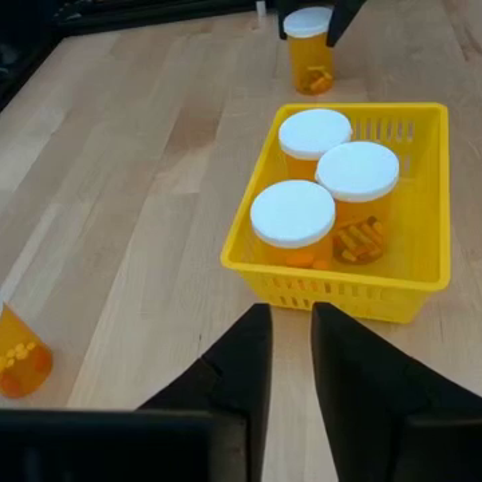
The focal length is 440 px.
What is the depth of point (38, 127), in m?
0.466
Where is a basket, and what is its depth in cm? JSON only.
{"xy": [380, 289], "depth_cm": 21.0}
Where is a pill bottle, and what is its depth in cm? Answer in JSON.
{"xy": [359, 166], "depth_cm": 24.2}
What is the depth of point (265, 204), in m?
0.235
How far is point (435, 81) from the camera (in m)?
0.396
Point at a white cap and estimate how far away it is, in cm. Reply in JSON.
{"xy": [293, 206], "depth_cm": 23.0}
